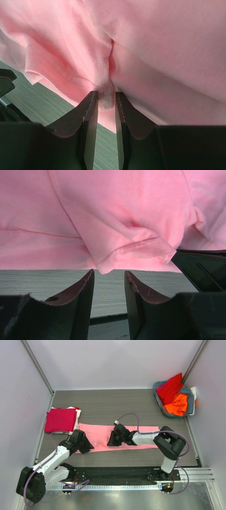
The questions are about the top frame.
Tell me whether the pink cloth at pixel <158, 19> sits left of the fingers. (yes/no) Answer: no
